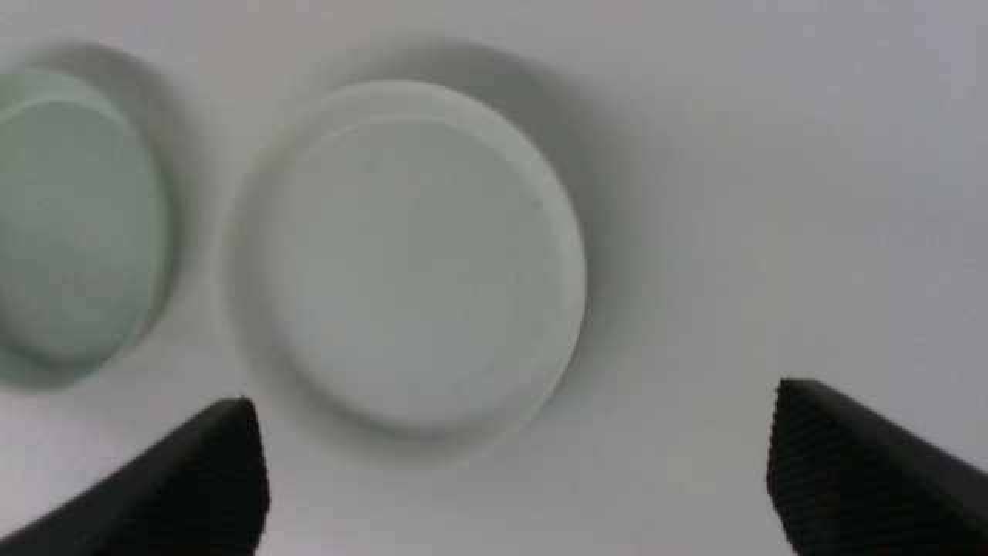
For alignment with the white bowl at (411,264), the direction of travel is left.
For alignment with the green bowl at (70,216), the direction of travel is left.
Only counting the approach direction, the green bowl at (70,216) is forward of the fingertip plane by 0.29 metres.
